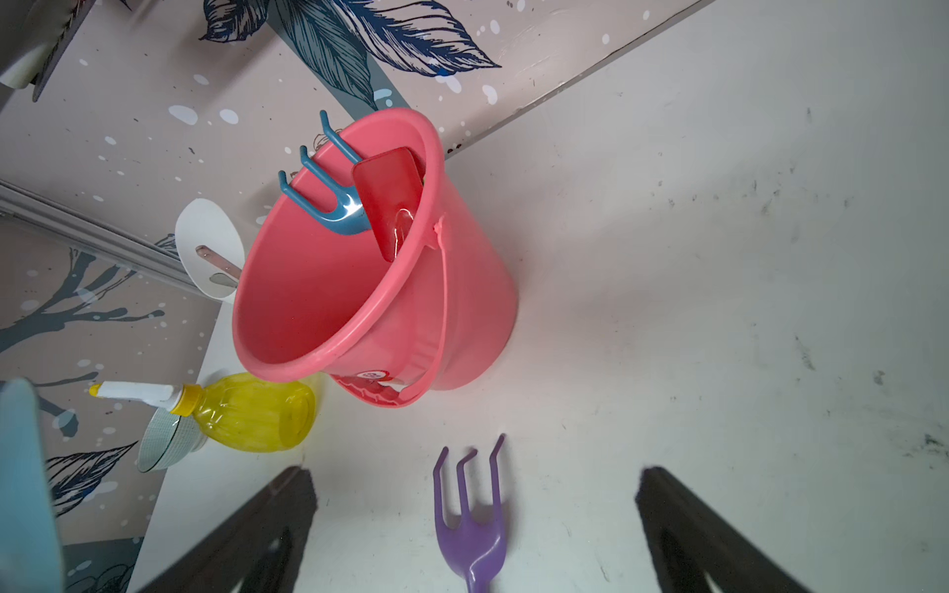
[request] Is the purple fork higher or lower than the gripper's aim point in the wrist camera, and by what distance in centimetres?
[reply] down 19.4 cm
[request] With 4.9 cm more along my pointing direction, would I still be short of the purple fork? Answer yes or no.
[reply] yes
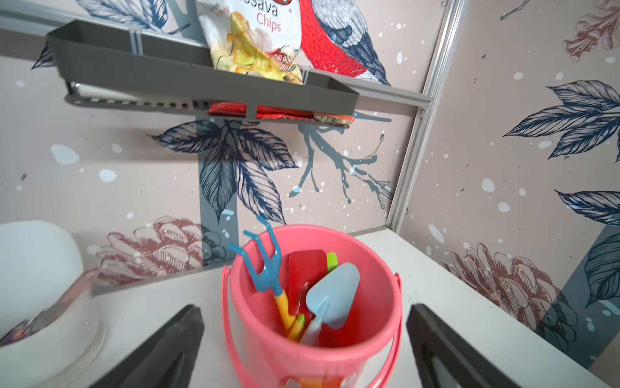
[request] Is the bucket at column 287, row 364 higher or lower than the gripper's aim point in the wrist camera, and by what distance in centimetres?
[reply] down 13.4 cm
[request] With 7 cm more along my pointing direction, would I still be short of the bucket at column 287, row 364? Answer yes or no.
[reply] no
